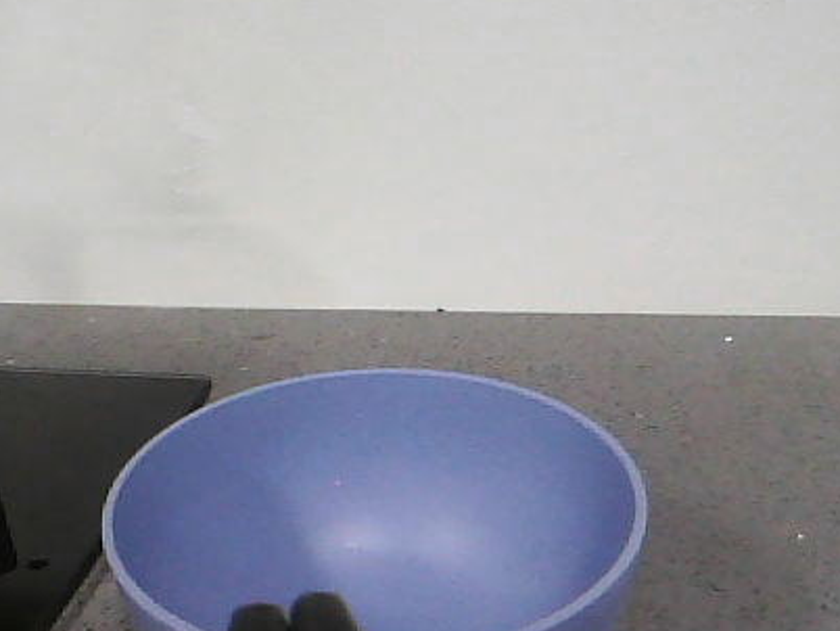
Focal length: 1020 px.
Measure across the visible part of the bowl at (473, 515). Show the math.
Real size ≈ 14.2 cm
Edges: (114, 484), (622, 605)
Apparent size = sqrt((622 - 114)^2 + (605 - 484)^2) = 522 px
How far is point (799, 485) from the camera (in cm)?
39.7
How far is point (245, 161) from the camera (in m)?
0.569
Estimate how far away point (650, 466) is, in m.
0.418
